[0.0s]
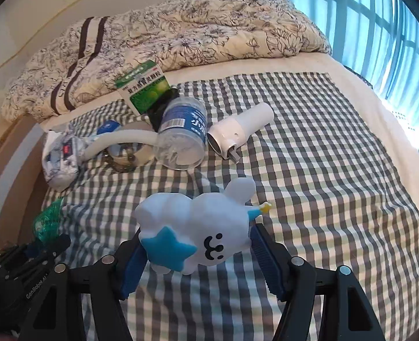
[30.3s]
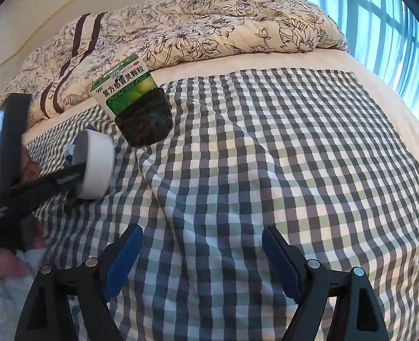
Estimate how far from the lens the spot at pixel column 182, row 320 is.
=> 94 mm.
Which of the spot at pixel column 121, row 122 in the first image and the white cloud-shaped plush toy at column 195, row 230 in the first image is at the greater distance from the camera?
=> The spot at pixel column 121, row 122 in the first image.
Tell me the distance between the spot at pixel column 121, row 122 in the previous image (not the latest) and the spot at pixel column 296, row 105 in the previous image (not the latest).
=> 342 mm.
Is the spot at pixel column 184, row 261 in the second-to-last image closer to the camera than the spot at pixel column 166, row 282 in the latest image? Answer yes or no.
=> Yes.
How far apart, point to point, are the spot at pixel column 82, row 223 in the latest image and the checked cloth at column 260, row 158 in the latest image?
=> 207 mm.
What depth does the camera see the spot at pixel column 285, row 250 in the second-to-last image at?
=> 80 mm.
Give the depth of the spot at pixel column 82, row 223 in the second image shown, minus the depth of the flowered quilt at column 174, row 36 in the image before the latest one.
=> -299 mm.
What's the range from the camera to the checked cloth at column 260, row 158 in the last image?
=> 165 mm.
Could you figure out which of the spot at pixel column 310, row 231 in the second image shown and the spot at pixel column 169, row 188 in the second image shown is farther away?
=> The spot at pixel column 169, row 188 in the second image shown.
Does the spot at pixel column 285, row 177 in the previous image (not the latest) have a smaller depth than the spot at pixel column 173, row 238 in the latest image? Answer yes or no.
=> No.
